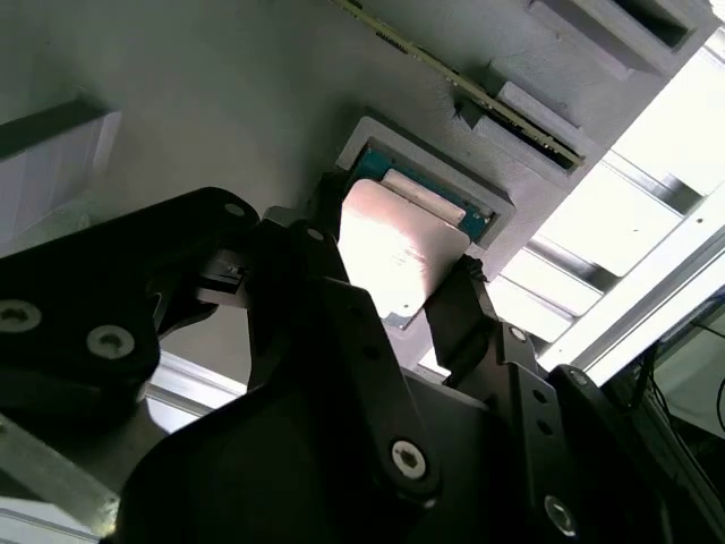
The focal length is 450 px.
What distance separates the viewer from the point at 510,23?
126 millimetres

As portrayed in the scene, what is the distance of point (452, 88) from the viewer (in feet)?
0.45

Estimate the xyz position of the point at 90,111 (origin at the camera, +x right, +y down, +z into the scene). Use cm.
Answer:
(-8.4, -4.9, 13.9)

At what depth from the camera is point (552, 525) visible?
62mm

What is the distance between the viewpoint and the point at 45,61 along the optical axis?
0.448 ft

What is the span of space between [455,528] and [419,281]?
0.09 metres

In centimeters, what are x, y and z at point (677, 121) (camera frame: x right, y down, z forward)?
(10.4, -4.8, 14.5)

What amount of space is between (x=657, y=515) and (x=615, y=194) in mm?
116

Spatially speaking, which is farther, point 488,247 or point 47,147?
point 488,247

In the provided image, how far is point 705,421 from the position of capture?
4.000 ft

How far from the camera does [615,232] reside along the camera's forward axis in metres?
0.17

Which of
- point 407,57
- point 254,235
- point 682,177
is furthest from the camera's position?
point 682,177

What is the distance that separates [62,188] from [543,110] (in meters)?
0.14

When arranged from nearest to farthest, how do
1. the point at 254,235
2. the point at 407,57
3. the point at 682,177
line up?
the point at 254,235
the point at 407,57
the point at 682,177

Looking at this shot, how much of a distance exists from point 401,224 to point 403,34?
5.5 centimetres

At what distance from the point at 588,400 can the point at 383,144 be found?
0.09m

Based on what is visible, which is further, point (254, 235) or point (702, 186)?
point (702, 186)

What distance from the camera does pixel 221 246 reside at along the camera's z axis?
100mm

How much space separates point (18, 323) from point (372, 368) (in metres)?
0.05

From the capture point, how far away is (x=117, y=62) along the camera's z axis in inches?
5.36

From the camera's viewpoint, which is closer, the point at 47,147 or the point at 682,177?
the point at 47,147

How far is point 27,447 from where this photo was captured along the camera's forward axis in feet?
0.18

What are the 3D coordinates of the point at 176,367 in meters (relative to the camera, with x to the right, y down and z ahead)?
(-0.088, 0.047, 0.213)
